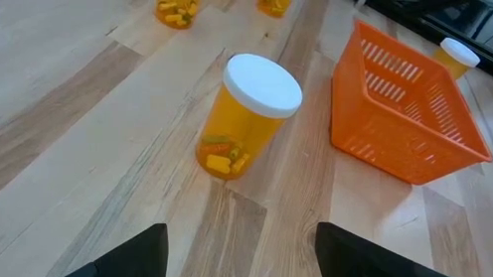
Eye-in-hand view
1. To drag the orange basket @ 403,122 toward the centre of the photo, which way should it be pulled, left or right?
left
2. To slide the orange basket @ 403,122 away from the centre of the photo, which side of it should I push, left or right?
left
